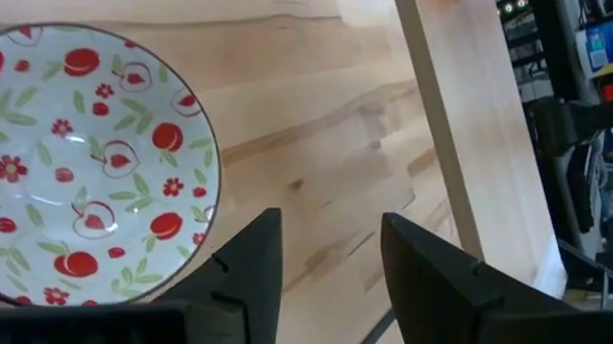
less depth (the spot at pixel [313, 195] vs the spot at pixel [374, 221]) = spot at pixel [313, 195]
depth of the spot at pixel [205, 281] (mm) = 66
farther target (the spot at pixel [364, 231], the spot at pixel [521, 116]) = spot at pixel [364, 231]
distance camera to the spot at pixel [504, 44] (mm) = 346
